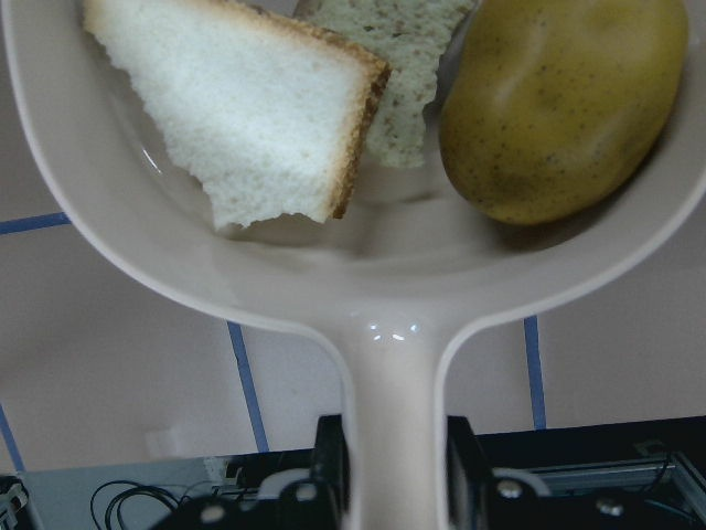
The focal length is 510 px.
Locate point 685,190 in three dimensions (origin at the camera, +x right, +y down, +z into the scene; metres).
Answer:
(0.107, -0.025, 0.165)

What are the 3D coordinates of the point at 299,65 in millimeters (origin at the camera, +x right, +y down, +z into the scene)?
(-21, -77, 195)

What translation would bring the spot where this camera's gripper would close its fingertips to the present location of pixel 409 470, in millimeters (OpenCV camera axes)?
(3, -2, -19)

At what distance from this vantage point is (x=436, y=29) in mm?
219

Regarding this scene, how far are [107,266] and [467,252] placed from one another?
323 millimetres

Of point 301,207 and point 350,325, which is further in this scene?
point 301,207

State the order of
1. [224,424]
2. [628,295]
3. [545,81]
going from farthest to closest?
[224,424] > [628,295] > [545,81]

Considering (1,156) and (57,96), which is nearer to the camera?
(57,96)

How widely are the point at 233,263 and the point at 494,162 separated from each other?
0.108 metres

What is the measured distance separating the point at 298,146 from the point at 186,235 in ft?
0.184

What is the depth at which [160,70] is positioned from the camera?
7.69 inches

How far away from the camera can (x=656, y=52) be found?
0.574 ft

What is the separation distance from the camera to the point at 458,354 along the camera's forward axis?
0.409 m

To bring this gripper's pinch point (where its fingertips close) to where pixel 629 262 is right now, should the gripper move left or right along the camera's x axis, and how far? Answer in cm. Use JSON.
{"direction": "right", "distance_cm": 7.2}

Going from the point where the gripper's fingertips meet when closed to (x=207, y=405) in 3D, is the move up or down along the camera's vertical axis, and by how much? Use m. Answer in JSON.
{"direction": "down", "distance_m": 0.061}

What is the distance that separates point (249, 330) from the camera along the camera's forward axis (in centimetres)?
42.2

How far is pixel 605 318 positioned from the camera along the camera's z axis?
1.270 feet

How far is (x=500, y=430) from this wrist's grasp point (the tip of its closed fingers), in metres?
0.294

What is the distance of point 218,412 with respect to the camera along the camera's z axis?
441mm

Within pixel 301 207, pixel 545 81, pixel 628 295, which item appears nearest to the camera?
pixel 545 81

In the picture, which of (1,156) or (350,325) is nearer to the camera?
(350,325)

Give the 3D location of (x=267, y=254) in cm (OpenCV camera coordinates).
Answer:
(-3.6, -0.5, 21.0)

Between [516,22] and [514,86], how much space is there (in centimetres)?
2.3

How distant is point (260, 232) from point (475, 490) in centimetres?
13.4

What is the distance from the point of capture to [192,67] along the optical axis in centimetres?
19.6

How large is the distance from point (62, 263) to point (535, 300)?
0.396 meters

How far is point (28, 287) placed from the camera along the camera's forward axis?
430mm
